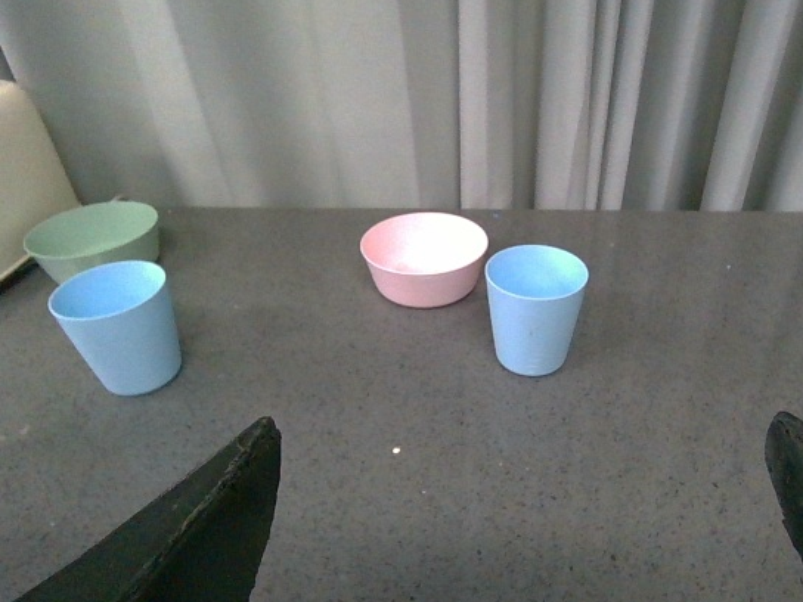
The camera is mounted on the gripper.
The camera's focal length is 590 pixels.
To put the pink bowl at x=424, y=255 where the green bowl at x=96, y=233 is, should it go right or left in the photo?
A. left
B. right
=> A
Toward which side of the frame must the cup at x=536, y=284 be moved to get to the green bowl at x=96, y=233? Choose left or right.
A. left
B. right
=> A
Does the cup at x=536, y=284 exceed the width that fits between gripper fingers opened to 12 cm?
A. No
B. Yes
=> A
